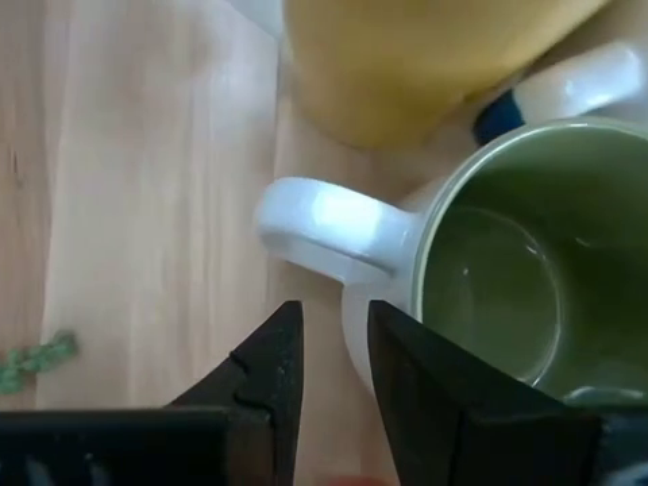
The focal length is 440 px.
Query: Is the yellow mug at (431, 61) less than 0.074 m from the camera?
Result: Nope.
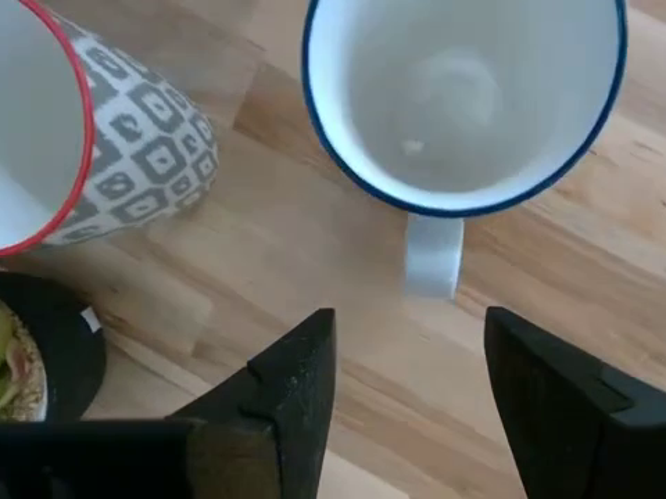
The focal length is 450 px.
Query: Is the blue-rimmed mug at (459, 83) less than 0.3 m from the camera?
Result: Yep.
